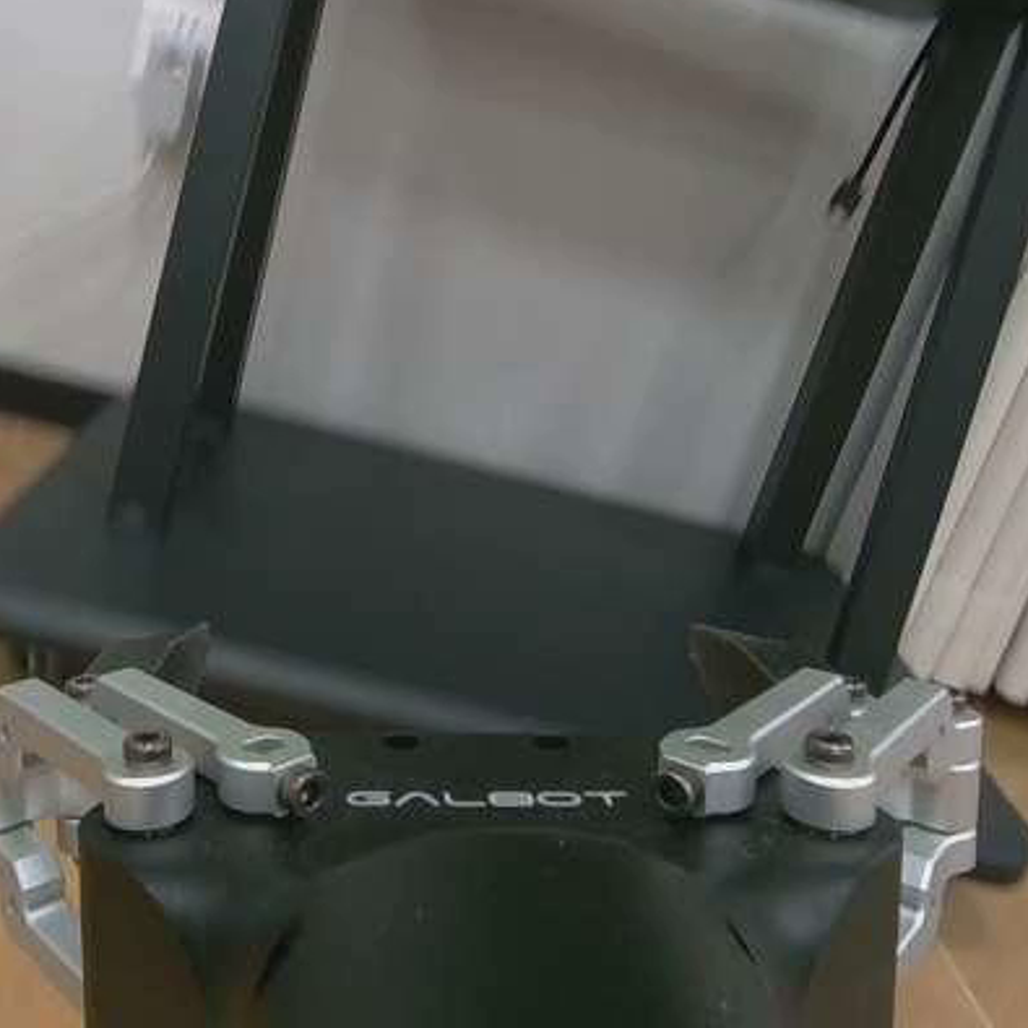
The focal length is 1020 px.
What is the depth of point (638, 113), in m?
0.93
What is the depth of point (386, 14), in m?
0.91
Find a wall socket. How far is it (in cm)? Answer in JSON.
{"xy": [180, 19], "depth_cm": 90.2}
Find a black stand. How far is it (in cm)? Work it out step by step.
Position in the image: (376, 584)
Edges: (203, 99), (993, 346)
Size in pixels = √((993 − 203)² + (346 − 99)²) = 828 px
Actual size ≈ 55.4 cm
Distance from the camera = focal length × actual size / size in pixels = 1020 × 55.4 / 828 = 68.2 cm
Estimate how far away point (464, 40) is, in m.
0.91
